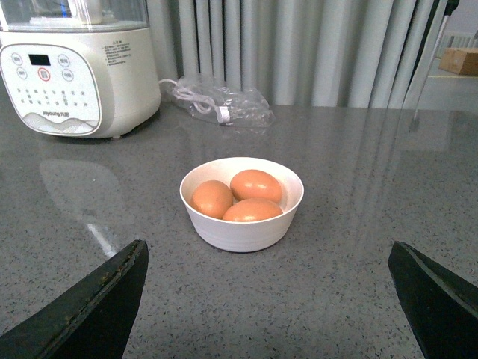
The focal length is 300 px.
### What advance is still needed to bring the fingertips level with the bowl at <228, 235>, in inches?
4.6 in

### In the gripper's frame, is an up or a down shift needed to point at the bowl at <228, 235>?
Down

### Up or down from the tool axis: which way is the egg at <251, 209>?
Down

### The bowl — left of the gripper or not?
Yes

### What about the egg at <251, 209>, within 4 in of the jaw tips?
No

